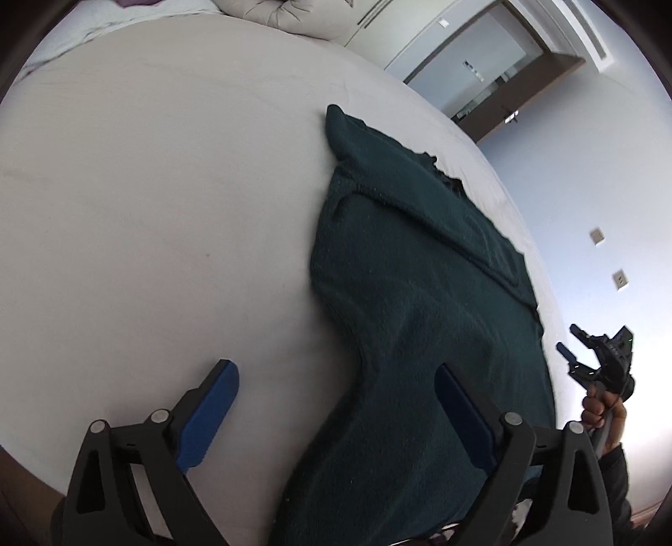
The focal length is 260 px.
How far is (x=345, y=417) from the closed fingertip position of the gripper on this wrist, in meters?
0.040

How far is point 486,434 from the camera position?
0.202 feet

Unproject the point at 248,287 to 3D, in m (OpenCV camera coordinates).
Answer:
(-0.053, -0.003, 0.152)

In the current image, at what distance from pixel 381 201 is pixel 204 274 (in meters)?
0.202

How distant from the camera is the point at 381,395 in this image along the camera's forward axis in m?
0.157

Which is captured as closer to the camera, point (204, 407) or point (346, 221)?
point (204, 407)

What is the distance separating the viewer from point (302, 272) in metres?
0.179

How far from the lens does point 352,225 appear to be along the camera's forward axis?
0.721 ft

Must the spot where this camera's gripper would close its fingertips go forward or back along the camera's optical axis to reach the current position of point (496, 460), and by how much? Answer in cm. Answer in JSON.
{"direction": "back", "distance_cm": 7.8}

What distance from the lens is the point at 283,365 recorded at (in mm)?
143

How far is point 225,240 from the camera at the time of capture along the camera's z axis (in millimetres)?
156

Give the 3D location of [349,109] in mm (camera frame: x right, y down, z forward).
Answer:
(26, -341, 395)

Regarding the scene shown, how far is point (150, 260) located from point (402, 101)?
3.172ft

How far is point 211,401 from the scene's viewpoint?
0.281ft

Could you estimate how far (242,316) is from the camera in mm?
142

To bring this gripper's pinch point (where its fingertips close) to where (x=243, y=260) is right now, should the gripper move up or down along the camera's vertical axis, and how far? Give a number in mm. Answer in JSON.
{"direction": "up", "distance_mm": 55}

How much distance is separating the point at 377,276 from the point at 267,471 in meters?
0.160

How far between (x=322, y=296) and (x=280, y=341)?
4.2 cm

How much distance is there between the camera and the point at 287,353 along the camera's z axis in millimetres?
148

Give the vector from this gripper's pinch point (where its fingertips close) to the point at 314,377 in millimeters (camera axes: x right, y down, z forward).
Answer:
(-13, 16, 19)

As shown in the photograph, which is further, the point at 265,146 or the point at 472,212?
the point at 472,212

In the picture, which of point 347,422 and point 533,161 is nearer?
point 347,422

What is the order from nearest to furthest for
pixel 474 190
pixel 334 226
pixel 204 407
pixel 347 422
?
pixel 204 407
pixel 347 422
pixel 334 226
pixel 474 190

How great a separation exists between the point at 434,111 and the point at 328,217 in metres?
1.447

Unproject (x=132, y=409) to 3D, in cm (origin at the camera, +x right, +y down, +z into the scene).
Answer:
(-9.9, 5.7, 8.7)

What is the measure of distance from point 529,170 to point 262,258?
2.622m

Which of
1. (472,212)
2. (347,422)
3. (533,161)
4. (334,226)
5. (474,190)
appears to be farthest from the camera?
(533,161)
